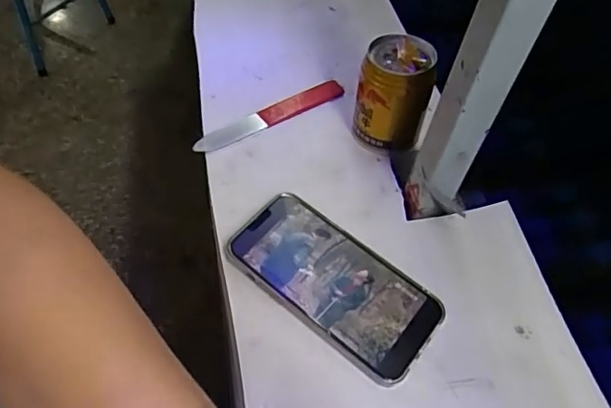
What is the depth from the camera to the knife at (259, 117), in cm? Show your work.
Opposite edges: (192, 150), (341, 85)
Actual span across the line of sight ≈ 16.1 cm
Span in the image = √((341 - 192)² + (150 - 85)²) = 163 px
Focal length ≈ 530 px
Depth = focal length × actual span / span in the image = 530 × 16.1 / 163 = 52.3 cm
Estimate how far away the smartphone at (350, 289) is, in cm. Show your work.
Opposite edges: (246, 223), (421, 351)
Actual span across the line of sight ≈ 16.8 cm
Span in the image = √((421 - 246)² + (351 - 223)²) = 217 px
Depth = focal length × actual span / span in the image = 530 × 16.8 / 217 = 41.0 cm
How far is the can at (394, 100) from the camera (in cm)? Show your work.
Opposite edges: (406, 33), (377, 149)
Actual span across the line of sight ≈ 10.8 cm
Span in the image = √((406 - 377)² + (149 - 33)²) = 120 px
Depth = focal length × actual span / span in the image = 530 × 10.8 / 120 = 47.7 cm
